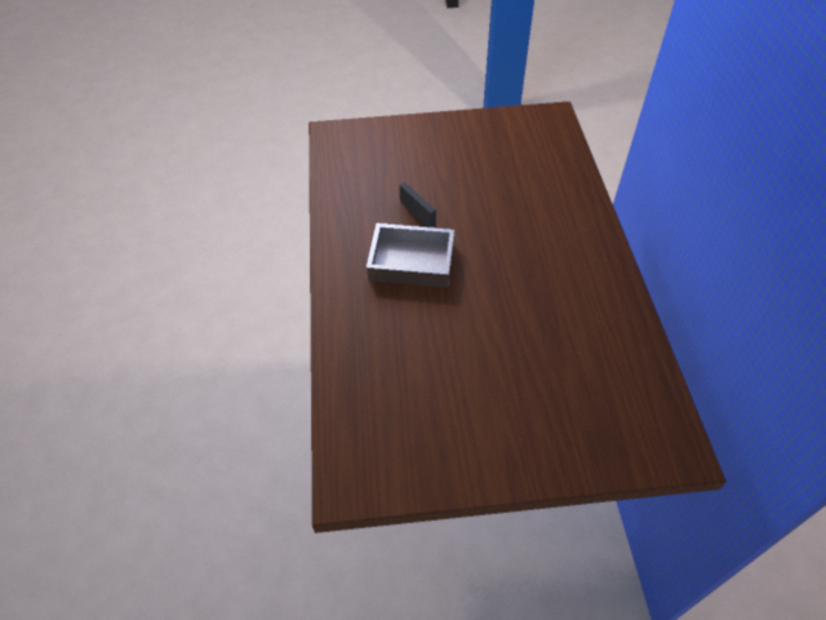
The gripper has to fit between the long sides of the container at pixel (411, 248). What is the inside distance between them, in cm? 8.4
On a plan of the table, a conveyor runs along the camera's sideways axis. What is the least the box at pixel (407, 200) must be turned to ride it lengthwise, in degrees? 53
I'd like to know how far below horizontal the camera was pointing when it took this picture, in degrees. 53
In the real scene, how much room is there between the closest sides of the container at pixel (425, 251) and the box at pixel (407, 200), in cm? 2.6
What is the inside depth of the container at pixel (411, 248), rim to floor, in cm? 2.7
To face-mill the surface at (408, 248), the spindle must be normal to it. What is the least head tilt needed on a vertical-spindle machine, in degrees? 0
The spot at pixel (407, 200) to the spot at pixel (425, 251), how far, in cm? 11.2
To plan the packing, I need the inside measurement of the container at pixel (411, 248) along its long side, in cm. 11.8
